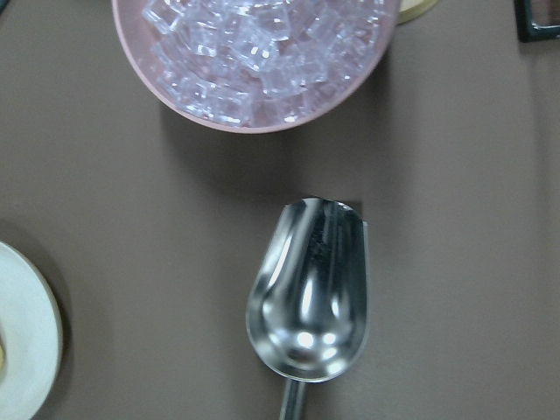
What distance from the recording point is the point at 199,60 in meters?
0.31

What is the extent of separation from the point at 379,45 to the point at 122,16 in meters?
0.18

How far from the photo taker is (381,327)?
356 millimetres

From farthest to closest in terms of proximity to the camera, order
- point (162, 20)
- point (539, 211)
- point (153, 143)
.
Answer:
point (153, 143) > point (539, 211) > point (162, 20)

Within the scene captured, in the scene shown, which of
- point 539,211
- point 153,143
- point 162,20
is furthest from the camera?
point 153,143

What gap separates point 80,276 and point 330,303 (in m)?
0.24

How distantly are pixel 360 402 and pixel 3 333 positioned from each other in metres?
0.35

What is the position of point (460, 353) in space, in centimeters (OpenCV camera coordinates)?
(15.4, 12.5, 34.7)

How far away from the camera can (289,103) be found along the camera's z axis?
0.29 metres

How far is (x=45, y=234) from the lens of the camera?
39.8cm

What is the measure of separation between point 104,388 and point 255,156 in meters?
0.27

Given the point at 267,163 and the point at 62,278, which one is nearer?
the point at 267,163

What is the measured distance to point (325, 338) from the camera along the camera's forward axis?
330 mm

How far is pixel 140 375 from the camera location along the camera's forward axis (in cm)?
38.6

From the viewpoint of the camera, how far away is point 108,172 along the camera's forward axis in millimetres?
387

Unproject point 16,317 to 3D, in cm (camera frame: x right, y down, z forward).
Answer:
(-26.2, 10.7, 39.8)

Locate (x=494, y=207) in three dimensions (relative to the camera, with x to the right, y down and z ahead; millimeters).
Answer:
(181, -1, 342)

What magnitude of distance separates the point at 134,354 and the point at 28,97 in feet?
0.89

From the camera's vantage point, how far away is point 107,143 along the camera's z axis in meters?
0.39

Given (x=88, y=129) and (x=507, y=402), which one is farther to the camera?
(x=88, y=129)

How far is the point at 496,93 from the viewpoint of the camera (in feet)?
1.12

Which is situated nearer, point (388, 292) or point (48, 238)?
point (388, 292)

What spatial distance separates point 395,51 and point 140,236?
11.27 inches
